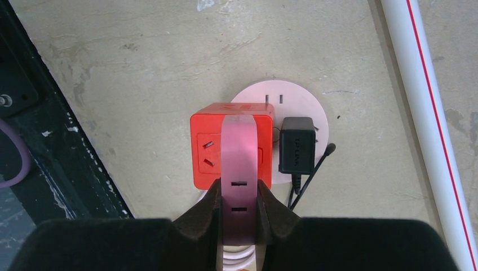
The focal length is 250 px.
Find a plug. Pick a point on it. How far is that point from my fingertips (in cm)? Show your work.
Where the fingertips would meet: at (240, 182), depth ≈ 14.8 cm
Plug: at (297, 130), depth ≈ 18.2 cm
Forward = object depth − fingertip depth = 18.2 − 14.8 = 3.4 cm
Right of the fingertips ≈ 4.2 cm
Down from the fingertips ≈ -3.3 cm
Straight-line distance = √(forward² + right² + down²) = √(3.4² + 4.2² + (-3.3)²) = 6.3 cm
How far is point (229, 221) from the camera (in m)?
0.112
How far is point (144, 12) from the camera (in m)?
0.238
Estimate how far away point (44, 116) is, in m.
0.265
